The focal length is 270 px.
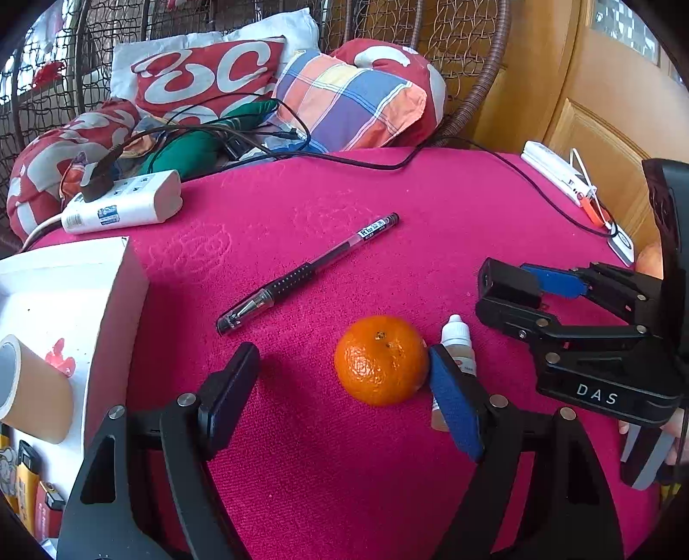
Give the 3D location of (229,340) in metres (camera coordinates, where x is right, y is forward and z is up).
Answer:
(-0.058, 0.126, -0.030)

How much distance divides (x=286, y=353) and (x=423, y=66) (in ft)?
1.133

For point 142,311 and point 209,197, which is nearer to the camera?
point 142,311

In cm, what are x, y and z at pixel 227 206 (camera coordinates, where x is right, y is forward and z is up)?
(-9.1, 19.3, 6.1)

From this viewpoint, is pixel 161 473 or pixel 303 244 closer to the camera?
pixel 161 473

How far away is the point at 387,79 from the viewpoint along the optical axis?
245mm

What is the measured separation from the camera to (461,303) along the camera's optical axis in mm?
155

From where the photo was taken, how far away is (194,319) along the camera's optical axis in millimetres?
130

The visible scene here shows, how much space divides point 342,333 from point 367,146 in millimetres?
235

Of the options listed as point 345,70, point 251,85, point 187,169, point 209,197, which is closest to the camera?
point 209,197

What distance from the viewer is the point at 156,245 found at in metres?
0.161

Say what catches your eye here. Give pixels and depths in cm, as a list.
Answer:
- tangerine (380, 360): 9.8 cm
- pen (308, 274): 14.8 cm
- dropper bottle (457, 345): 11.6 cm
- white box (116, 310): 9.4 cm

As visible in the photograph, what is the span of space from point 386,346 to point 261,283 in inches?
3.33

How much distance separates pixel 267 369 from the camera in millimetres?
120

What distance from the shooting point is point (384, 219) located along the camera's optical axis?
0.185 metres

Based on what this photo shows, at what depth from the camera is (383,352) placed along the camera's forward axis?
10.0cm

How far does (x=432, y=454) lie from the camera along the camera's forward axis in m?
0.099

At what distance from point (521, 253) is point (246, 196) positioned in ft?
0.796
